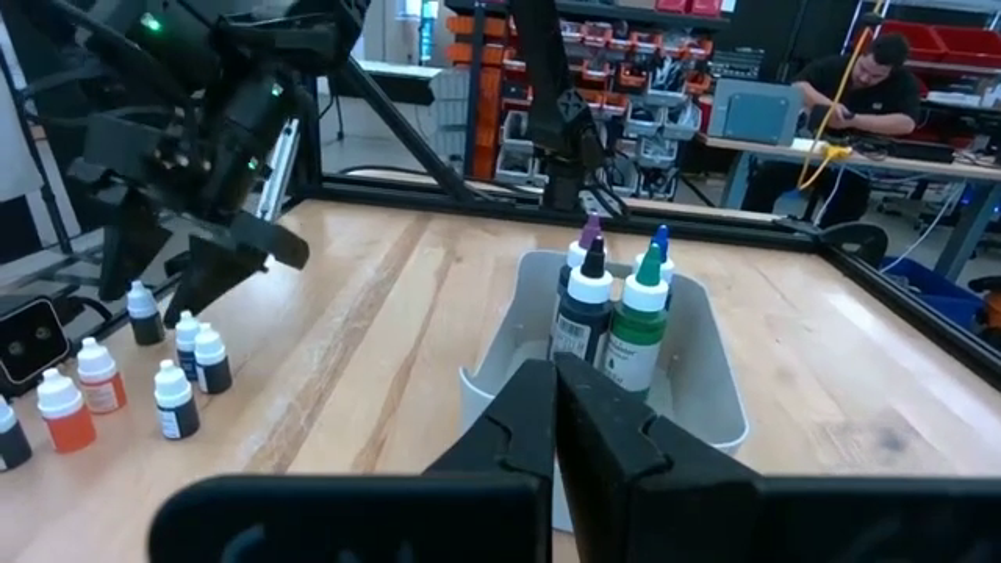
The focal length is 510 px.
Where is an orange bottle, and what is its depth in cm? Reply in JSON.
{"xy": [64, 412], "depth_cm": 27.3}
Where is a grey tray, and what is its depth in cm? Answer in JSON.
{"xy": [693, 391], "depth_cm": 32.8}
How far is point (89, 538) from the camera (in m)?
0.239
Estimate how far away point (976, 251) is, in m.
2.741
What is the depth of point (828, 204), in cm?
218.6
